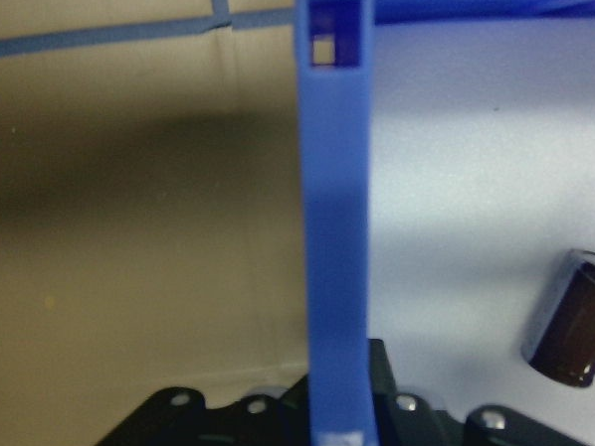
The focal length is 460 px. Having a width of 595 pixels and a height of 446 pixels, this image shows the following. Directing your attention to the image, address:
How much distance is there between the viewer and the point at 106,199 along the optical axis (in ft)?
1.008

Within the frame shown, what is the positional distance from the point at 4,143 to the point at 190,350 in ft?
0.603

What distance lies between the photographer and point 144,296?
32.4 cm

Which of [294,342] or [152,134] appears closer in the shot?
[152,134]

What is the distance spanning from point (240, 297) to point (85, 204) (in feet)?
0.396

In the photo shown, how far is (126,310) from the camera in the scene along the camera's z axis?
1.071ft

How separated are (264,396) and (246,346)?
0.224 m

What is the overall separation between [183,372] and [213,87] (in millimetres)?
203

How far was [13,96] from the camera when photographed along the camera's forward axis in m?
0.290

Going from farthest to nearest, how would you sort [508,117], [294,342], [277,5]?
[294,342] > [277,5] > [508,117]

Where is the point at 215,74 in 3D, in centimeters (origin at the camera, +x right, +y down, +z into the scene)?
(-5.1, -9.4, 28.9)

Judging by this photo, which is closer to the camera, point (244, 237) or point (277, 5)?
point (277, 5)

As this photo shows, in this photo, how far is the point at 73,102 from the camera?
0.292 metres

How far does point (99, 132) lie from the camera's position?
29.7 centimetres

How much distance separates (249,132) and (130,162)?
3.13 inches

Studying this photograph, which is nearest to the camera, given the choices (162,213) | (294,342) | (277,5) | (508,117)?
(508,117)

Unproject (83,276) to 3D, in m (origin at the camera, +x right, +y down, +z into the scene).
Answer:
(-0.147, 0.037, 0.320)

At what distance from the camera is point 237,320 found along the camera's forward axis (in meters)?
0.330

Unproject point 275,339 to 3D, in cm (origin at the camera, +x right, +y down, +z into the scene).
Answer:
(-1.6, 8.4, 33.4)

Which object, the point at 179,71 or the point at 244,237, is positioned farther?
the point at 244,237

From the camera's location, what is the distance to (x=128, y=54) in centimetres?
28.5

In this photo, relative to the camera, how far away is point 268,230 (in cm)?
31.5

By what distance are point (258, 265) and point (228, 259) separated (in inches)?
0.82
